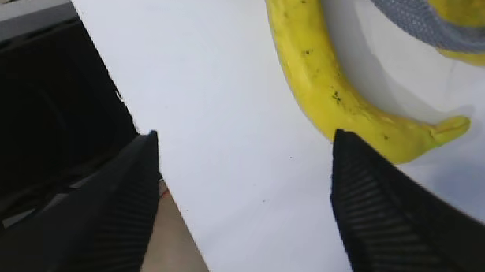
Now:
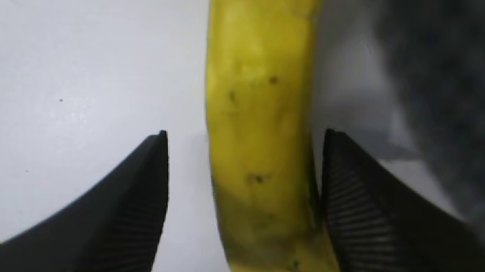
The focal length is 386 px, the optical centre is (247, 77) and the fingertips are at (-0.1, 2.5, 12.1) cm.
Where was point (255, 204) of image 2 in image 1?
[309, 66]
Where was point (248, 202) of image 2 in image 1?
[305, 65]
